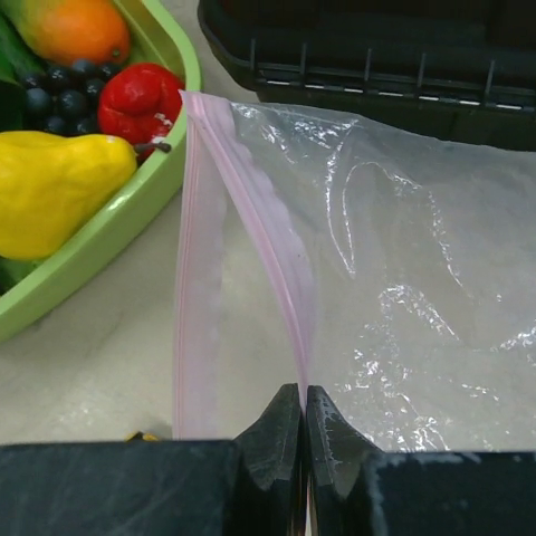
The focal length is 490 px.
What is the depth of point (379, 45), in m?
0.22
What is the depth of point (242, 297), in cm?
32.9
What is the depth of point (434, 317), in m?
0.30
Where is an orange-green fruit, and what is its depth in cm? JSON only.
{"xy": [74, 30], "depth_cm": 32.2}
